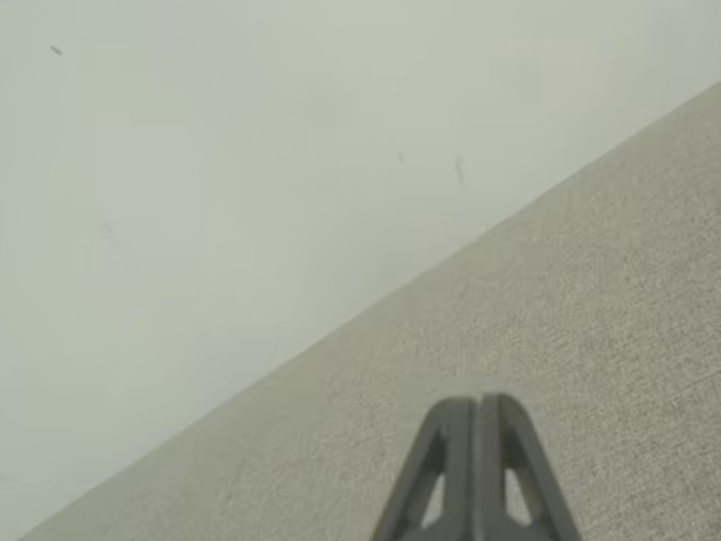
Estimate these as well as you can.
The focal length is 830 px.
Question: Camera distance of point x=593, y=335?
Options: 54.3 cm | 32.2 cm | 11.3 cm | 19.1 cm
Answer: 32.2 cm

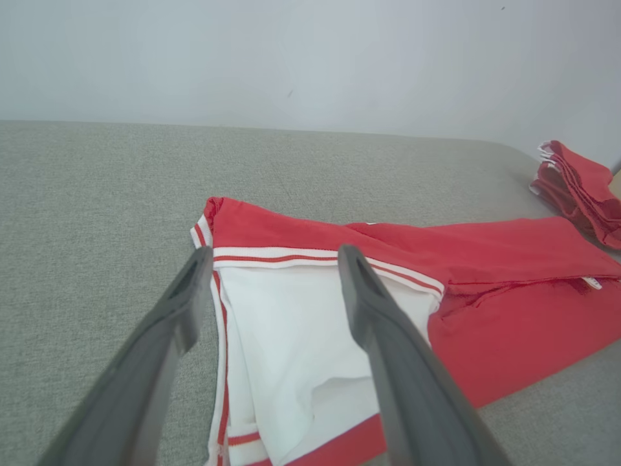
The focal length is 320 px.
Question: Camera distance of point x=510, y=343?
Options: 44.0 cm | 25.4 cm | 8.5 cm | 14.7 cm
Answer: 25.4 cm

